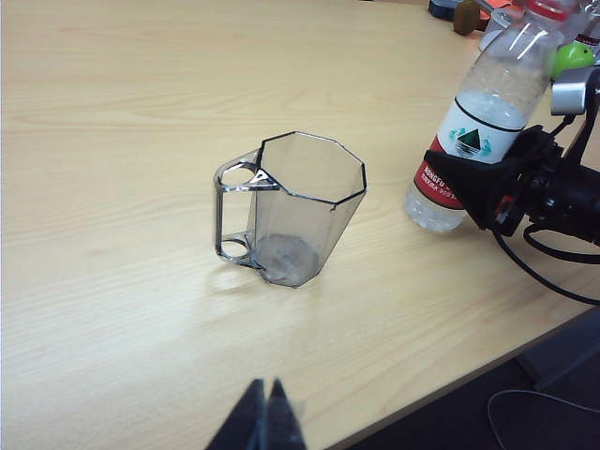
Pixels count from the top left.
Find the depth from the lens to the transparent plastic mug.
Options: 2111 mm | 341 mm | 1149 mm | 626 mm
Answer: 341 mm
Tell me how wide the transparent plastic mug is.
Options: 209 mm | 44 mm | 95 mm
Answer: 95 mm
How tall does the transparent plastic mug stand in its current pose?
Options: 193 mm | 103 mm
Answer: 103 mm
